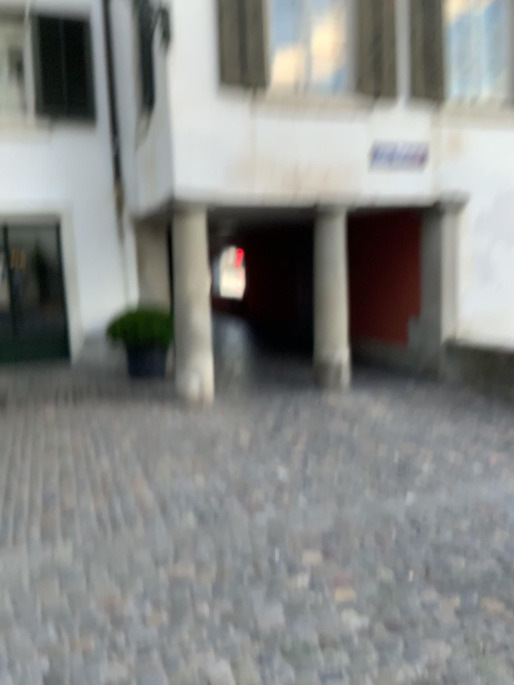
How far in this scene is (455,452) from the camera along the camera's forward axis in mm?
4250

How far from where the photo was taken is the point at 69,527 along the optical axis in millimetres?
3021

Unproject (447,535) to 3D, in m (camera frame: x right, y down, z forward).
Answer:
(0.98, 1.03, 2.95)

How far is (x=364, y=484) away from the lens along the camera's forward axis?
362cm

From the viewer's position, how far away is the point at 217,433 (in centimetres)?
462

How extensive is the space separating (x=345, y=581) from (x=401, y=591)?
9.4 inches

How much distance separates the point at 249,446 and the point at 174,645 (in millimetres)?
2260

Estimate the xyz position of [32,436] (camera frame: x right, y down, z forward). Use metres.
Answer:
(-1.74, 0.79, 4.47)

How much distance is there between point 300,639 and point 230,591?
0.40m

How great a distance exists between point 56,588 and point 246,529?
97 centimetres

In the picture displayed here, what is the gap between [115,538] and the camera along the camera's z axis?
290 centimetres

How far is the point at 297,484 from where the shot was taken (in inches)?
142

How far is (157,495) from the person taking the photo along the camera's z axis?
3.42 meters

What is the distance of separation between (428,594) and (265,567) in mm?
713

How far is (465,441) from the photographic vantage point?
4496 millimetres

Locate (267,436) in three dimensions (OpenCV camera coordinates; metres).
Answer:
(0.09, 0.81, 4.59)

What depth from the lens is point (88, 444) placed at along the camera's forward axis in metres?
4.30
